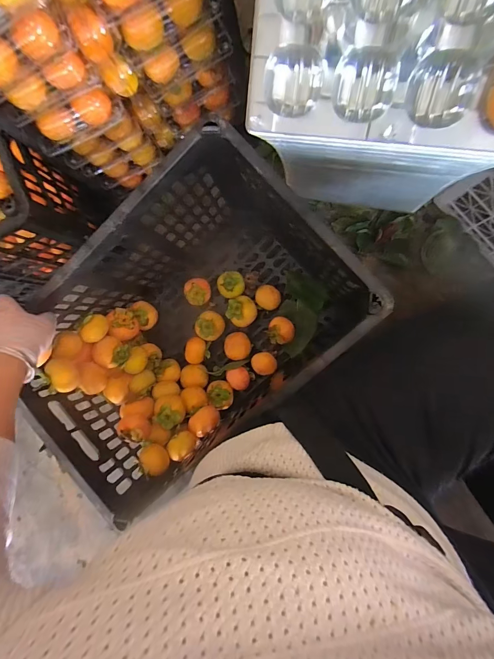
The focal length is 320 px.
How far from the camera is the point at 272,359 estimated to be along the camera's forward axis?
651 mm

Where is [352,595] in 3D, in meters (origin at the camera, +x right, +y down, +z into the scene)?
(0.054, 0.138, 0.166)

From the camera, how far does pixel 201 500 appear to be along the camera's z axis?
0.714 feet

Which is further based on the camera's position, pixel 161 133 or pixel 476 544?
pixel 161 133

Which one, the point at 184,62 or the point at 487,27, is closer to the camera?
the point at 487,27

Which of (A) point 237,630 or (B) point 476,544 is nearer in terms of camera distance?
(A) point 237,630

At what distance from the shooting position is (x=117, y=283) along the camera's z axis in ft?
1.86

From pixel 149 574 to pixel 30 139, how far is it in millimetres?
594

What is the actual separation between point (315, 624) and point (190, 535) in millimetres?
78

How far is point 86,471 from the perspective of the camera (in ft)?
1.55

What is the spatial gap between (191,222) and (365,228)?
36.9 centimetres

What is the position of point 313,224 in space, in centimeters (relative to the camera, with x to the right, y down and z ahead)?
(8.5, -13.5, 41.1)

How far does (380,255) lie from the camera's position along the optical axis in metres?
0.68

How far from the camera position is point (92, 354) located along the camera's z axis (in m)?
0.59

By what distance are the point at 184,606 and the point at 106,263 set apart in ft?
1.50

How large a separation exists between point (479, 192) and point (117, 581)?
2.380 feet

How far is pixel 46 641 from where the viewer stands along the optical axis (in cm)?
13.2

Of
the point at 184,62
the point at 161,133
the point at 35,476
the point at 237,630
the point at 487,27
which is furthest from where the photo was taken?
the point at 35,476

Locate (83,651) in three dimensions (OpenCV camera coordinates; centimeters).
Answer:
(-6.5, 12.9, 12.8)

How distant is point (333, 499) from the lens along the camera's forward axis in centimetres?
21.9

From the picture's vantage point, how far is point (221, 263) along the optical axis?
2.307ft

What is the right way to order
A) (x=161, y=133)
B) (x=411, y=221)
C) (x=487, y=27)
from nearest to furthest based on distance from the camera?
1. (x=487, y=27)
2. (x=161, y=133)
3. (x=411, y=221)

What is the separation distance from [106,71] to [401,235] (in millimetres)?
591
